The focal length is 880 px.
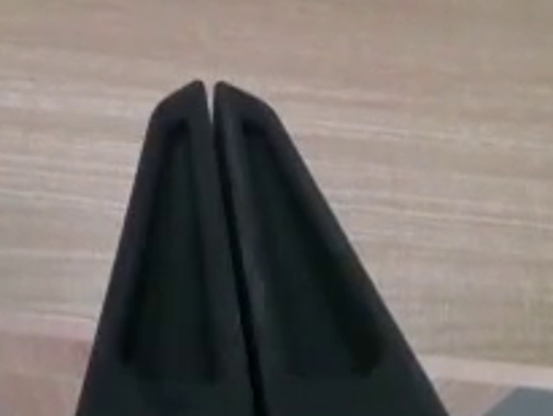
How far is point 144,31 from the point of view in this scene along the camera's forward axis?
492 millimetres

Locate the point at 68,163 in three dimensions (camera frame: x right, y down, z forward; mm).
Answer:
(-108, -23, 442)

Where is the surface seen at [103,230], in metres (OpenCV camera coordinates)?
(-0.086, 0.011, 0.427)

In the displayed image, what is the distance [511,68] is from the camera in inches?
20.26

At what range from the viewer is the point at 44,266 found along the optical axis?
0.413m

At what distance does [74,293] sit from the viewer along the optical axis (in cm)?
41.0

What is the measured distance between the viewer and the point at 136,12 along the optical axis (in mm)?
498

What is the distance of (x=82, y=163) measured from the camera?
0.443 meters

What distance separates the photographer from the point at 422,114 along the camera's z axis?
19.28 inches

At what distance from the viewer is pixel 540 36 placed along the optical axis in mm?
528

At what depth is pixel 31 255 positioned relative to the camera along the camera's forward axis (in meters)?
0.415

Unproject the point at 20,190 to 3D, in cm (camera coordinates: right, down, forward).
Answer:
(-13.0, -0.9, 43.1)

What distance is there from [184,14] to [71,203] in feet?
0.457
